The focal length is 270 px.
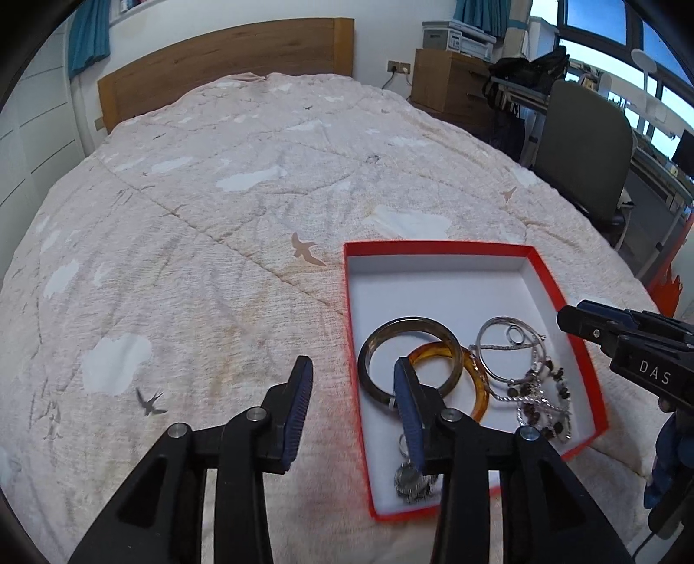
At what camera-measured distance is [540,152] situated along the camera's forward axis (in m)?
0.752

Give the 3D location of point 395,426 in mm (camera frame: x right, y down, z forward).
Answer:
(29, 90, 166)

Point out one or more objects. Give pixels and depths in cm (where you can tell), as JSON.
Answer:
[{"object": "dark olive bangle", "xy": [378, 343]}, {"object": "thin silver bangle", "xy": [488, 367]}, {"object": "beige quilt", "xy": [217, 217], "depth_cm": 30.7}, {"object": "red box", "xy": [548, 278], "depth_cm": 21.8}, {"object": "office chair", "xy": [581, 152]}, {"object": "wooden headboard", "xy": [226, 57]}]

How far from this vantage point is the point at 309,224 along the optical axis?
298 millimetres

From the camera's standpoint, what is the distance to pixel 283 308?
0.217 meters

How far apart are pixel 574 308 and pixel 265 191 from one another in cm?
38.4

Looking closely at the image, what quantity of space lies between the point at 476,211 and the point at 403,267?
0.590ft

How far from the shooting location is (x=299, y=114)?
25.92 inches

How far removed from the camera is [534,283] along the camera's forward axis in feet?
0.783

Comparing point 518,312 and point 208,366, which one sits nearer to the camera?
point 208,366

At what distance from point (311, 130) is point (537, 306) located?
602 millimetres

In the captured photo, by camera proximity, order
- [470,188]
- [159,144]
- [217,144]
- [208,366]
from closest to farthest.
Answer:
[208,366], [470,188], [217,144], [159,144]

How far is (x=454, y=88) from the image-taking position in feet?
3.691

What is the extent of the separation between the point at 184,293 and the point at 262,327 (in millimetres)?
98

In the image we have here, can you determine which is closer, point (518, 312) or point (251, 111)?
point (518, 312)

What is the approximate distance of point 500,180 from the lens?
1.324 feet

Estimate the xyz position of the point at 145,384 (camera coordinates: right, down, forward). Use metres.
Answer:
(-0.168, 0.072, 0.160)

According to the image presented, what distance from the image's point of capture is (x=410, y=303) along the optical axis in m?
0.228
